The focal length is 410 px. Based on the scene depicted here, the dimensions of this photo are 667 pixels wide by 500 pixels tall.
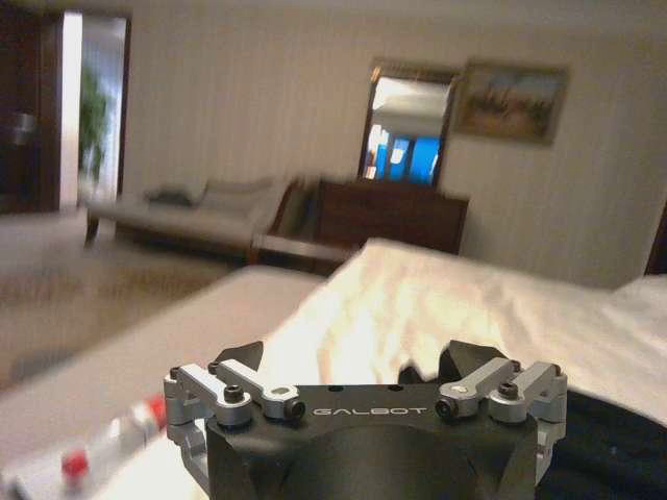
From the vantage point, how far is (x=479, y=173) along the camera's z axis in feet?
10.799

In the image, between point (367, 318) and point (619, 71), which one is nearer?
point (367, 318)

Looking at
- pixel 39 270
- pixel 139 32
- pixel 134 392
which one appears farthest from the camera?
pixel 139 32

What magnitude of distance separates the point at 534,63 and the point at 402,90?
39.04 inches

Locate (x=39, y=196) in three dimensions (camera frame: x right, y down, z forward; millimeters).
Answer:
(-2776, -552, 3861)

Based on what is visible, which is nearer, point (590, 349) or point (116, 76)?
point (590, 349)

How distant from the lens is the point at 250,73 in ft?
11.377

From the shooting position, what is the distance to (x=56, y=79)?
148.32 inches

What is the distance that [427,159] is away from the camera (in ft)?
10.900

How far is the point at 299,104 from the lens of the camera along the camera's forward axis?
3441 millimetres

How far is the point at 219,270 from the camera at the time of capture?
3.150 metres

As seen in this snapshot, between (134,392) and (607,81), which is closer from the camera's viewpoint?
(134,392)

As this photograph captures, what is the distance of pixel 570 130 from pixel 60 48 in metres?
4.434

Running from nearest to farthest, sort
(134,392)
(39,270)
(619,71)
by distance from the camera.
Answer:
(134,392) → (39,270) → (619,71)

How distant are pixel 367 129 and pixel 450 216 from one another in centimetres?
101.7

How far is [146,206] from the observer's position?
3291 millimetres

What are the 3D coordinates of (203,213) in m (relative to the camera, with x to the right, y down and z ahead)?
(-1.096, -0.354, 3.472)

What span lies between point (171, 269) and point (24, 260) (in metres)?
0.903

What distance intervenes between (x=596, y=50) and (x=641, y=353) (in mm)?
3047

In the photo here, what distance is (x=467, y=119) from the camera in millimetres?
3237

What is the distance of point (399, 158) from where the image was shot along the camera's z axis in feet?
11.014

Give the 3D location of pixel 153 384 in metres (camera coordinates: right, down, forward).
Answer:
(-0.352, 0.254, 0.803)

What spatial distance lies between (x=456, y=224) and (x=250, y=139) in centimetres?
188.1
